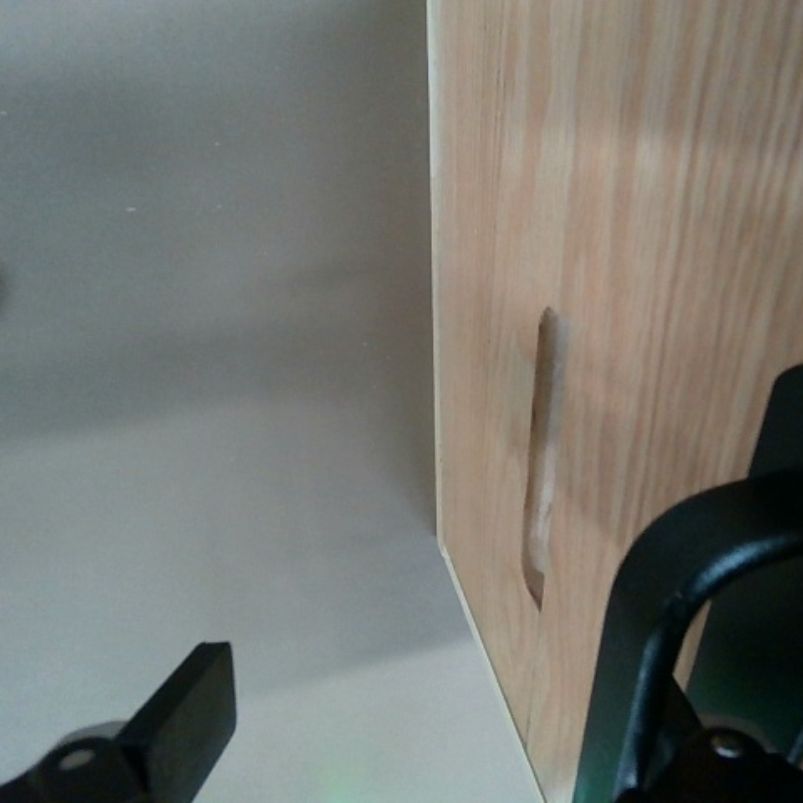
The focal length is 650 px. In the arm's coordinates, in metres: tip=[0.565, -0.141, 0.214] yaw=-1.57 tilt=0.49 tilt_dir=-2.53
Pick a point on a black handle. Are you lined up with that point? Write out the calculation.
Black handle: at (763, 551)
Spot straight below the gripper: (322, 306)
Gap right in the image ≈ 0.043 m
Gap up in the image ≈ 0.061 m (measured in the arm's xy plane; from this camera angle, the point appears below the landing spot)
Image right, in the arm's axes = (cos(yaw), sin(yaw)) = (cos(-1.57), sin(-1.57)) = (0.001, -1.000)
Image up, in the arm's axes = (-sin(yaw), cos(yaw)) = (1.000, 0.001)
Move = gap right * image right + gap up * image up = 0.043 * (0.001, -1.000) + 0.061 * (1.000, 0.001) = (0.061, -0.043) m
Goal = tip + move = (0.565, -0.141) + (0.061, -0.043) = (0.626, -0.184) m
Distance to move = sqrt(0.061^2 + (-0.043)^2) = 0.075 m
Lined up (within 0.02 m)? 0.075 >= 0.02, so no
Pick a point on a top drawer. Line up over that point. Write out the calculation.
Top drawer: at (715, 251)
Spot straight below the gripper: (322, 306)
Gap right in the image ≈ 0.063 m
Gap up in the image ≈ 0.090 m
Image right, in the arm's axes = (cos(yaw), sin(yaw)) = (cos(-1.57), sin(-1.57)) = (0.001, -1.000)
Image up, in the arm's axes = (-sin(yaw), cos(yaw)) = (1.000, 0.001)
Move = gap right * image right + gap up * image up = 0.063 * (0.001, -1.000) + 0.090 * (1.000, 0.001) = (0.090, -0.063) m
Goal = tip + move = (0.565, -0.141) + (0.090, -0.063) = (0.655, -0.204) m
Distance to move = sqrt(0.090^2 + (-0.063)^2) = 0.110 m
Lined up already (within 0.02 m)? 0.110 >= 0.02, so no
